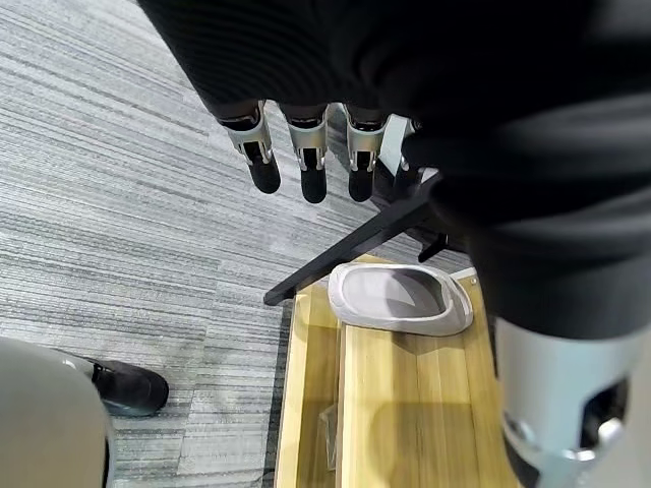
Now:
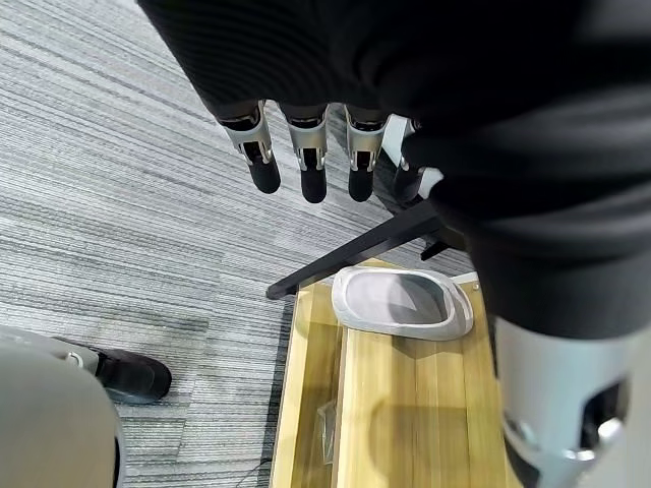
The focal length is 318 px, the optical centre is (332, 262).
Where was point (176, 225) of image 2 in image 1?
[171, 234]
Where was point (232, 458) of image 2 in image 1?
[234, 468]
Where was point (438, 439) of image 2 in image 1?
[444, 436]
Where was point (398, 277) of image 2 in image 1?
[394, 272]
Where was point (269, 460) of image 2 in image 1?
[271, 469]
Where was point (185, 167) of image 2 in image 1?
[179, 177]
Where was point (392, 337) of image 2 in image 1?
[391, 333]
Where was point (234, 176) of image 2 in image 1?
[228, 185]
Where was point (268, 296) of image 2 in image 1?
[265, 302]
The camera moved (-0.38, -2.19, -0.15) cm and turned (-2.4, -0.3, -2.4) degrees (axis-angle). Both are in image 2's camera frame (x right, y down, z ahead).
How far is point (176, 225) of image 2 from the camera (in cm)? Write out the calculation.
In image 1: (171, 234)
Lens distortion: small
Corrected for the turn = (171, 234) rotated by (2.4, 0.3, 2.4) degrees = (174, 214)
Parallax in y = 214 - 225 = -11 px
Pixels from centre = 214 - 262 = -48 px
Depth = (focal length · move down - pixels from centre · move ahead) / parallax = (318 · (-2.19) - (-48) · (-0.15)) / (-11) = (-696.42 - 7.2) / (-11) = -703.62 / (-11) = 64.0 cm
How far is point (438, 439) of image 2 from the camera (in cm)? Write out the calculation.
In image 1: (444, 436)
Lens distortion: small
Corrected for the turn = (444, 436) rotated by (2.4, 0.3, 2.4) degrees = (436, 424)
Parallax in y = 424 - 439 = -15 px
Pixels from centre = 424 - 262 = 162 px
Depth = (focal length · move down - pixels from centre · move ahead) / parallax = (318 · (-2.19) - 162 · (-0.15)) / (-15) = (-696.42 - (-24.3)) / (-15) = -672.12 / (-15) = 44.8 cm
